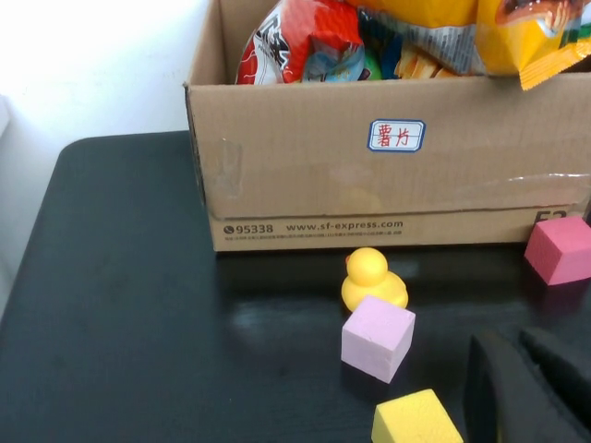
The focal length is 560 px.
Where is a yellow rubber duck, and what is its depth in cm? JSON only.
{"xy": [370, 277], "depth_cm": 41.1}
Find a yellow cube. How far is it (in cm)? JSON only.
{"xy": [416, 417], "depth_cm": 31.8}
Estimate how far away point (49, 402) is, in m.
0.375
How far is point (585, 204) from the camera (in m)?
0.454
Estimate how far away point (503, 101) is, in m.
0.387
